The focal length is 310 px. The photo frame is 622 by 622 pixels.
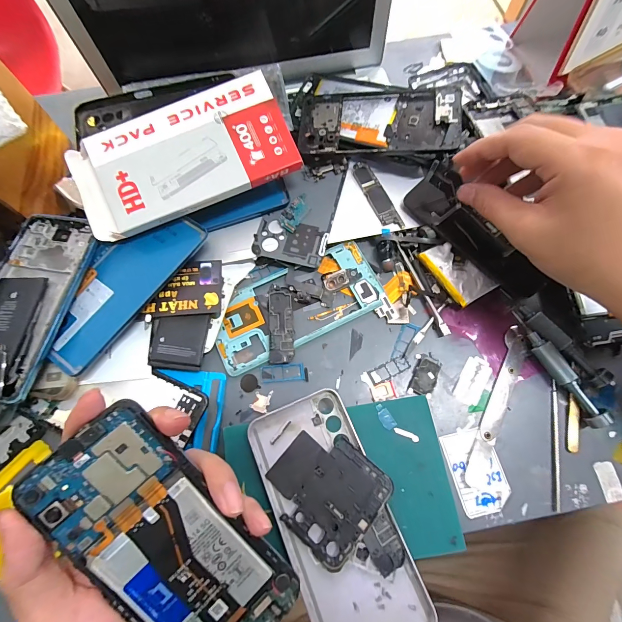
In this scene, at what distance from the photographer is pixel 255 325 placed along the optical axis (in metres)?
0.29

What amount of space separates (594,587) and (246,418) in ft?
1.66

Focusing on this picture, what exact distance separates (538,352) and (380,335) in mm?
133

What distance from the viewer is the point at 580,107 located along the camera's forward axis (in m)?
0.29

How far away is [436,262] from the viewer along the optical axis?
0.978 ft

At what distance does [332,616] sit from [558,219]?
29.5 centimetres

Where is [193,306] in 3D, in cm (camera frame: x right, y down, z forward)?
(-10.4, -0.4, 27.7)

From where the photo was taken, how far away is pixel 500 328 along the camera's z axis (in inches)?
11.17

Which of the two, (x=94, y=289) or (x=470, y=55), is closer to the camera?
(x=94, y=289)

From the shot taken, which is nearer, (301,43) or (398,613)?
(398,613)

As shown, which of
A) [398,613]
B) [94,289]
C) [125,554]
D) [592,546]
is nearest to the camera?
[125,554]

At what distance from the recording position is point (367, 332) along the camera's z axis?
0.948 feet

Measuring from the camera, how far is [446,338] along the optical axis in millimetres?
285

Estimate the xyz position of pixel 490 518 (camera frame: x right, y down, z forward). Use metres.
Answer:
(0.137, 0.158, 0.238)

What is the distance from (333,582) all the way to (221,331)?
20.6 centimetres

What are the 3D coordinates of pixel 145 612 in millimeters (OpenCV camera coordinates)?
(-91, 165, 171)

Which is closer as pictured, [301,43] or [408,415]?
[408,415]

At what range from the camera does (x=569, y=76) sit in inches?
13.21

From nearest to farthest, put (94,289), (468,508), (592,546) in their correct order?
(468,508), (94,289), (592,546)

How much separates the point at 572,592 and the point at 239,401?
49.1 cm

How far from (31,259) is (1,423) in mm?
139

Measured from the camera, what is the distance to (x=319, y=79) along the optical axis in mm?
348

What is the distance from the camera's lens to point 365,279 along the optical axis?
0.30 m
